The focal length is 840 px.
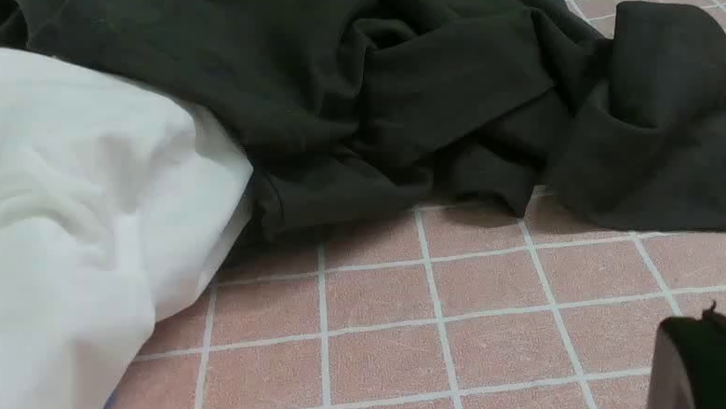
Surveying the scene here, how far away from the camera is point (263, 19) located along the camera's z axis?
14.92 inches

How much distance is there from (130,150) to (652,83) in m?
0.237

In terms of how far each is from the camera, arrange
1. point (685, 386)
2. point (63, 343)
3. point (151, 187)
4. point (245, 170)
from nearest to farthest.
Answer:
point (685, 386)
point (63, 343)
point (151, 187)
point (245, 170)

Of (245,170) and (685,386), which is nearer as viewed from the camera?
(685,386)

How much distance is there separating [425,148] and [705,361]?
0.299 metres

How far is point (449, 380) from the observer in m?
0.322

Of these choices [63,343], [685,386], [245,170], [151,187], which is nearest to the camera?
[685,386]

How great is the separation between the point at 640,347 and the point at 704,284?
50 millimetres

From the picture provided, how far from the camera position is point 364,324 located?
352mm

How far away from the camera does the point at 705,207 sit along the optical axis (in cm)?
39.1

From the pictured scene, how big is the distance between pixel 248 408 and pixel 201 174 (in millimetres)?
92

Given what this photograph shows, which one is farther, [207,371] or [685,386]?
[207,371]

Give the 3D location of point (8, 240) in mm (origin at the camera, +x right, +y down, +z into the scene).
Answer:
(-109, 11, 268)

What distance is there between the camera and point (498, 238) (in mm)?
390

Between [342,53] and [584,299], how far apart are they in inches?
5.89

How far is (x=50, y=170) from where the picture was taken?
0.908 ft

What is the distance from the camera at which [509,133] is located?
41.4 cm

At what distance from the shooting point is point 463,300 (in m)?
0.358

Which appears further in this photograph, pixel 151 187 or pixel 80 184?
pixel 151 187

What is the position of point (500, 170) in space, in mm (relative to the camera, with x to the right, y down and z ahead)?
(67, -16, 409)

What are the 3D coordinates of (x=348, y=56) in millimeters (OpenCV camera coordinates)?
(-6, -66, 371)

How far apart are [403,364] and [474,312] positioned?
41mm

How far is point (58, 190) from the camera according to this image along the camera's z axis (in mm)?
275
